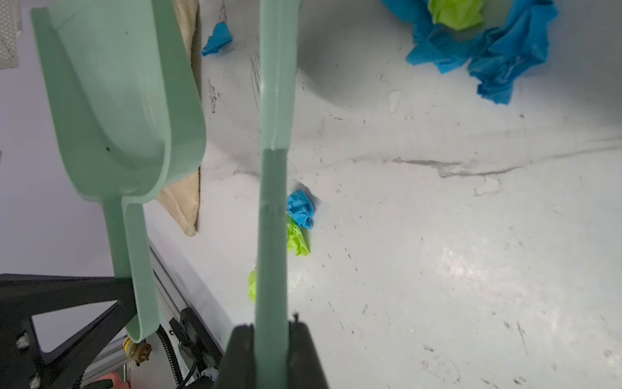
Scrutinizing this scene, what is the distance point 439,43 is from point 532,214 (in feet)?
0.243

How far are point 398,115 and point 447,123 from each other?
24 millimetres

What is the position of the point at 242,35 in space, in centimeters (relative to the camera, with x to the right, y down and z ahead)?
(-5.2, -11.3, 24.8)

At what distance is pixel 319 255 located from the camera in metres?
0.243

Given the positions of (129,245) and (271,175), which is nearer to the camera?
(271,175)

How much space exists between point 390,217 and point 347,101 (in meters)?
0.064

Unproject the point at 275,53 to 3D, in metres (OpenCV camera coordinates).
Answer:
(-0.009, -0.034, 0.087)

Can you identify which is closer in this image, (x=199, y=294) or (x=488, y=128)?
(x=488, y=128)

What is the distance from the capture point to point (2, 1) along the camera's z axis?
230mm

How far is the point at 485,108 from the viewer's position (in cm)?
15.3

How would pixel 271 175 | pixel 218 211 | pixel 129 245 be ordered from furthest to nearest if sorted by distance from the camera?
pixel 218 211 → pixel 129 245 → pixel 271 175

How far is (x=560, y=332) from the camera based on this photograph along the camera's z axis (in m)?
0.158

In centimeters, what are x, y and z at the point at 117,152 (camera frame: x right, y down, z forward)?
(-14.3, -2.9, 23.9)

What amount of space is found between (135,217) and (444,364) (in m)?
0.176

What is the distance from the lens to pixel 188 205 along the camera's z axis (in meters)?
0.358

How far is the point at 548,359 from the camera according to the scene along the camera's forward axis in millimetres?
163

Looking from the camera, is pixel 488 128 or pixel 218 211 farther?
pixel 218 211

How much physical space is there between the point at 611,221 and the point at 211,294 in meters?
0.328

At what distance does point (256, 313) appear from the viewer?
0.088 meters

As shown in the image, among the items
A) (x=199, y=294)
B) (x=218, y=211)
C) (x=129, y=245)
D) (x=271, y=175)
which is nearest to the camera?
(x=271, y=175)

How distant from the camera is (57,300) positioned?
17.8 centimetres

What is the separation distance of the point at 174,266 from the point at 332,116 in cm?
31.9

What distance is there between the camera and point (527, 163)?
148 mm
